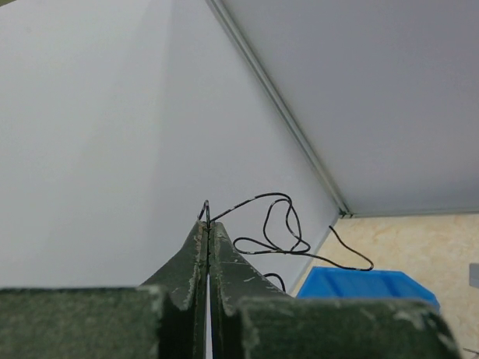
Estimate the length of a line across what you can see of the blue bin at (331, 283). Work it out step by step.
Physical span ≈ 24.3 cm
Opposite edges: (305, 280), (432, 292)
Span in pixels = √((432 - 305)² + (292 - 280)²) = 128 px
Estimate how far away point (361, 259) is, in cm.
87.5
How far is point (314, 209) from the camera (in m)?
1.065
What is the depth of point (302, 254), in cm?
98.1
